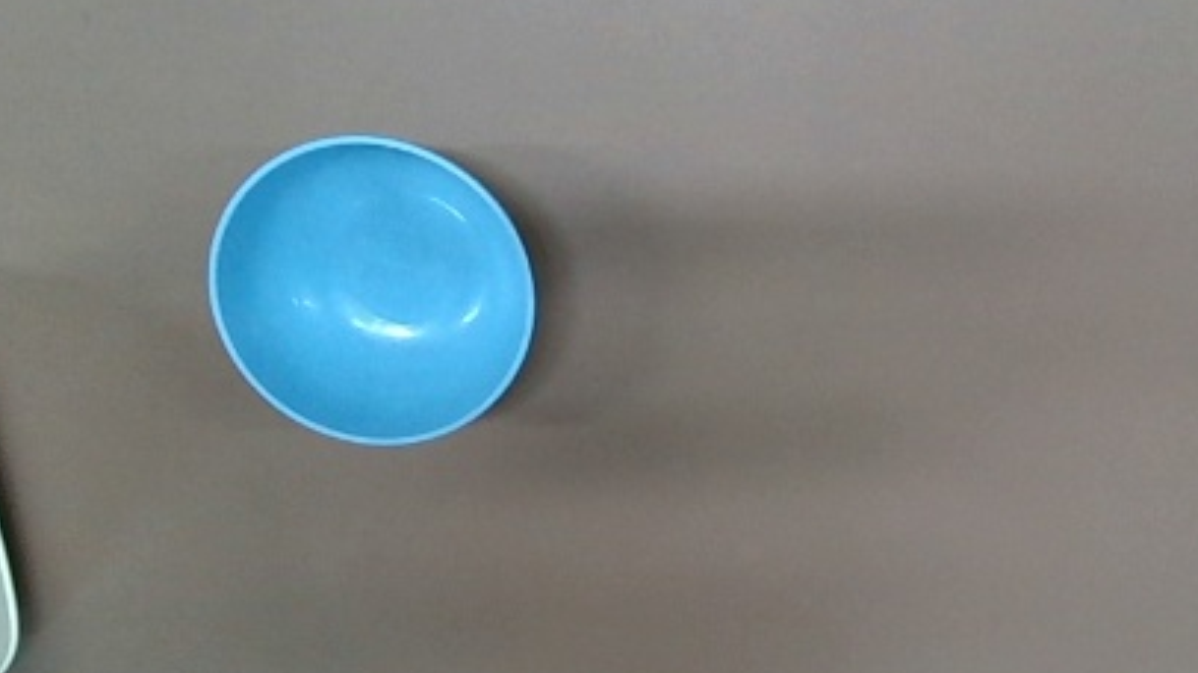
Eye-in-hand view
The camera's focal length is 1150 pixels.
Q: How wide does the blue bowl at 367,267 measure? (Unit: centimeters) Tell me briefly.
A: Something like 13.3 cm.
Q: Give me the range from the camera to the blue bowl at 367,267. (Unit: centimeters) Tell me briefly.
A: It's roughly 52.3 cm from the lens.
